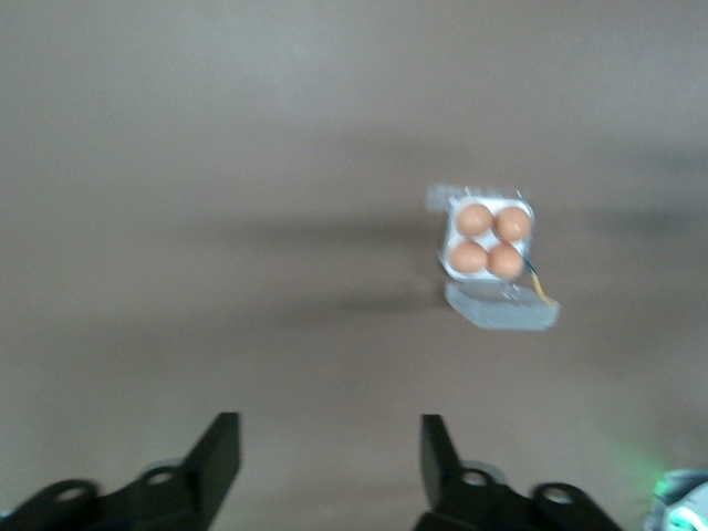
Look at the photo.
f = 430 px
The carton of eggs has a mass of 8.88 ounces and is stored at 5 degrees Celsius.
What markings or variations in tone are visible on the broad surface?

The surface shows soft, blurred darker streaks that run roughly horizontally.

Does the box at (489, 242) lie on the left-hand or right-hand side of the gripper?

Right, no doubt.

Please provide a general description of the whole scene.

A clear plastic carton holding four brown eggs rests on a broad, pale grey-beige surface. Two black gripper fingers extend into view from the bottom edge. Part of a pale object with a glowing green light is visible in the lower right corner.

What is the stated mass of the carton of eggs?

The stated mass of the carton of eggs is 8.88 ounces.

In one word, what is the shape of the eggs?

Oval

